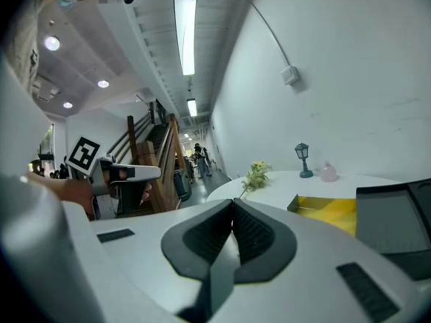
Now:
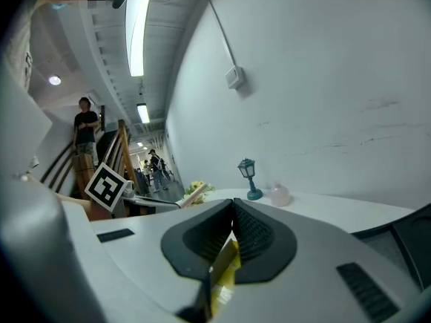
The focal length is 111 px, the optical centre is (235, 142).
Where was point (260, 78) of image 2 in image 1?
[313, 76]
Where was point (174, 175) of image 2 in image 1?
[217, 164]
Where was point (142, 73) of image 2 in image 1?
[193, 72]
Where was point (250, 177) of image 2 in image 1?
[304, 158]
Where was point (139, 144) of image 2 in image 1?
[186, 135]
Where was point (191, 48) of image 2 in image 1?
[238, 47]
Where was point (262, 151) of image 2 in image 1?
[314, 137]
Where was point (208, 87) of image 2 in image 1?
[261, 83]
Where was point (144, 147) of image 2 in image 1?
[189, 138]
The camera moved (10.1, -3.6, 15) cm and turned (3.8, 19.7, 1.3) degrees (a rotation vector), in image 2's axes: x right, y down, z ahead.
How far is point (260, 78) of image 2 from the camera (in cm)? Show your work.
Match in image 1: (313, 76)
Lens distortion: too large to triangulate
Estimated depth: about 43.8 cm
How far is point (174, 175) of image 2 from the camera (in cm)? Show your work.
Match in image 1: (217, 164)
Lens distortion: too large to triangulate
Estimated depth: about 362.8 cm
